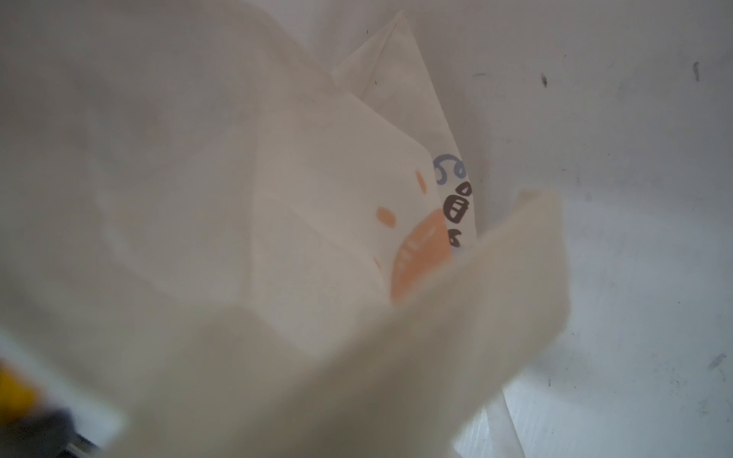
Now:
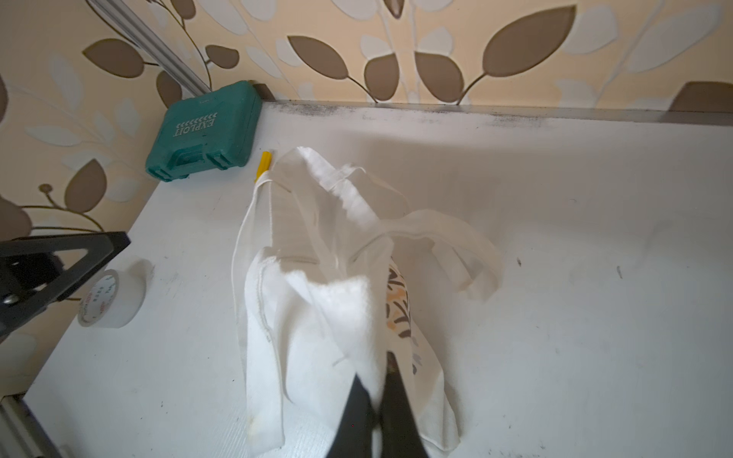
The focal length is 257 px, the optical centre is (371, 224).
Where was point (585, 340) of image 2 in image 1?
[622, 179]
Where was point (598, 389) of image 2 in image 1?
[629, 238]
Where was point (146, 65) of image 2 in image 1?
out of view
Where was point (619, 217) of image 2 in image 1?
out of view
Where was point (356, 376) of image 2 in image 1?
moved
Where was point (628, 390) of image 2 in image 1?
[668, 234]
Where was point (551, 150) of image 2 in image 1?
out of view
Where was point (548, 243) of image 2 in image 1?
[588, 44]
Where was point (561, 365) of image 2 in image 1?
[586, 216]
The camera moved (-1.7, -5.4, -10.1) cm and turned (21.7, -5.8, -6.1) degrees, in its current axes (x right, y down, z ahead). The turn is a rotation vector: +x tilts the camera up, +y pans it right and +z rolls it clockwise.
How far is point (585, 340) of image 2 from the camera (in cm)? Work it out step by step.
Match in image 1: (622, 179)
Lens distortion: small, but non-square pixels can throw off triangulation
Estimated depth: about 27.0 cm
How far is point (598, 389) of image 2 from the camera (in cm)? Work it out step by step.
Match in image 1: (629, 238)
Lens distortion: small, but non-square pixels can throw off triangulation
Estimated depth: about 25.3 cm
